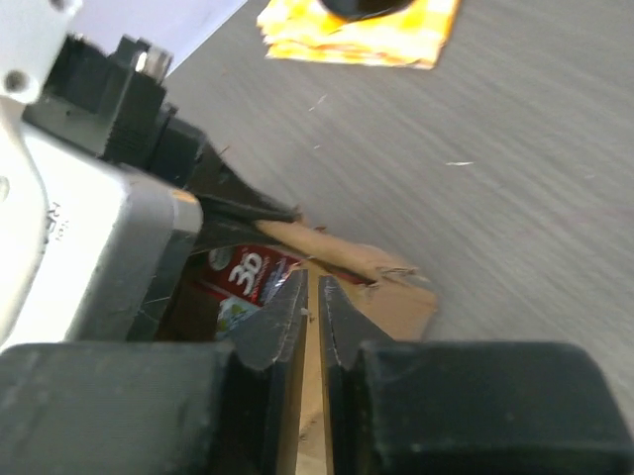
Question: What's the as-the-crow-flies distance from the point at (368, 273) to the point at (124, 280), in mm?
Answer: 130 mm

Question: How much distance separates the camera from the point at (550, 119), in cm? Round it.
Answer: 37 cm

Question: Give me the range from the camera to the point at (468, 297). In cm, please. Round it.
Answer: 34 cm

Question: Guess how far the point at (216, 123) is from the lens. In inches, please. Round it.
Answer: 21 in

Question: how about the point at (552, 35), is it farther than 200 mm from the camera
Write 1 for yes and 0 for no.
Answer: 1

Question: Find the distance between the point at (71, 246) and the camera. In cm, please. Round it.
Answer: 6 cm

